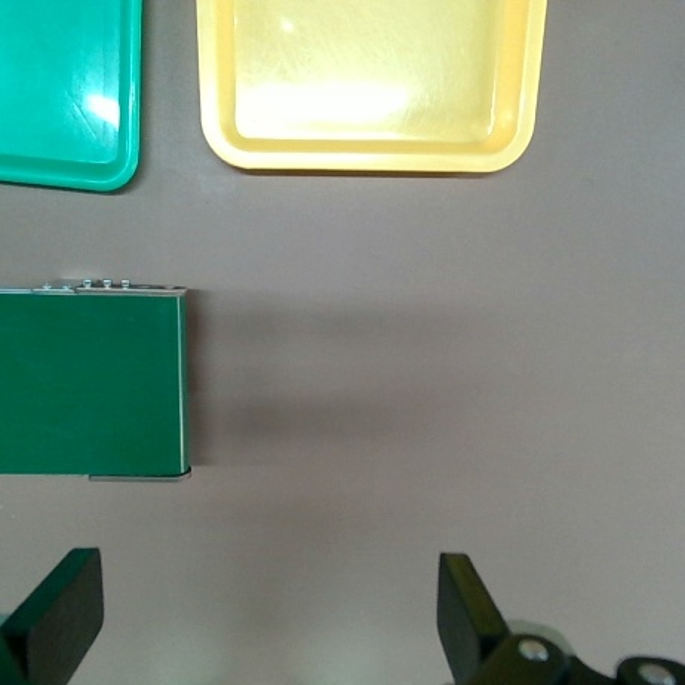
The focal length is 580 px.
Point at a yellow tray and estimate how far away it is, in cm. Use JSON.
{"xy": [318, 85], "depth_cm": 46.4}
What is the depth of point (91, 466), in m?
0.47
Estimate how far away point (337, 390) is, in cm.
53.2
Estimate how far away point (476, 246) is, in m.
0.50
